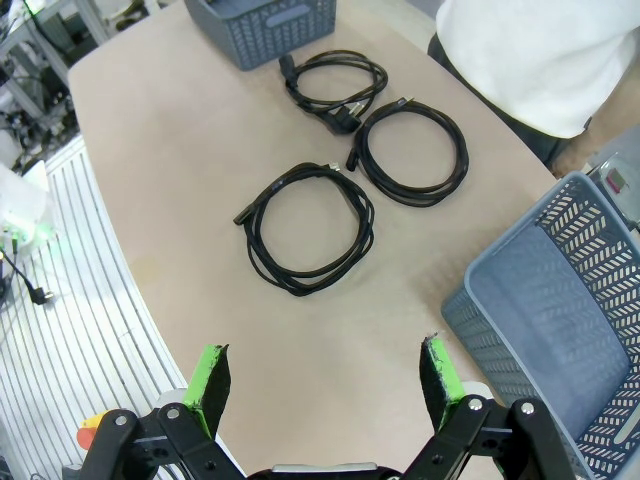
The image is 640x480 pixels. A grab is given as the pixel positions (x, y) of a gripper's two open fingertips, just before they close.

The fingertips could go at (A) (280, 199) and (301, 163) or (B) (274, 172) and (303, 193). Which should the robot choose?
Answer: B

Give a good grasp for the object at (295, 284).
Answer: [[258, 272], [280, 254]]

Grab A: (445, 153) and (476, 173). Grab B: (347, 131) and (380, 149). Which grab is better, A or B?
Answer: A

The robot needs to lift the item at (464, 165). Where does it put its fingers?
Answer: [[448, 161], [473, 170]]

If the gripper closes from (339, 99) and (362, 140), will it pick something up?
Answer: Yes

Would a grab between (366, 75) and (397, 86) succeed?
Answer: No

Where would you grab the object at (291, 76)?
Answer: [[285, 107], [314, 97]]

